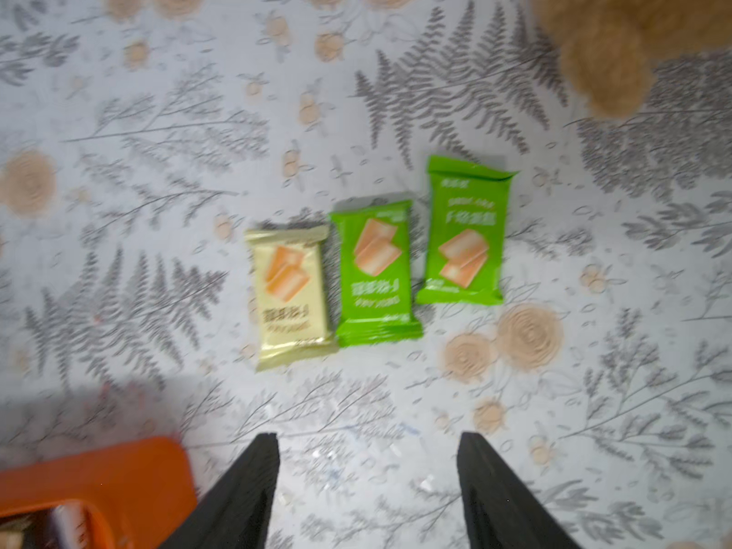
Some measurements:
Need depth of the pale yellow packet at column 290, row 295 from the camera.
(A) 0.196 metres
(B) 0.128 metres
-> (A)
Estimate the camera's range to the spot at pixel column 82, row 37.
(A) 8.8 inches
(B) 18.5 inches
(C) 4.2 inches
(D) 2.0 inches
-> (A)
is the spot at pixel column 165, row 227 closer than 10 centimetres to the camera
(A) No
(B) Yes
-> (A)
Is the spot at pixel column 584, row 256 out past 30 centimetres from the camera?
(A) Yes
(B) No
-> (B)
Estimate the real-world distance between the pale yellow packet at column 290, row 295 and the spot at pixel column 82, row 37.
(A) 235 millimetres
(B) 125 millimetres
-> (A)
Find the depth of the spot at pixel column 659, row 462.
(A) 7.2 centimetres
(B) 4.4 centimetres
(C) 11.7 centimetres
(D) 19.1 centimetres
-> (D)
